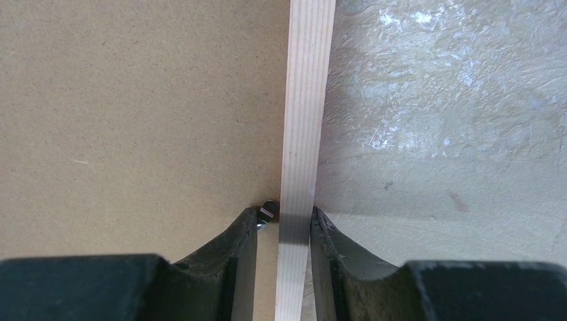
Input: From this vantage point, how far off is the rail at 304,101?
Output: about 12.6 centimetres
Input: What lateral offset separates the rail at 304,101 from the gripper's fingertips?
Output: 0.9 centimetres to the right
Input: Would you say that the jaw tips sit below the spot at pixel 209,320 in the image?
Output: no
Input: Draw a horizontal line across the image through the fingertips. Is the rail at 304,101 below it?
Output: no
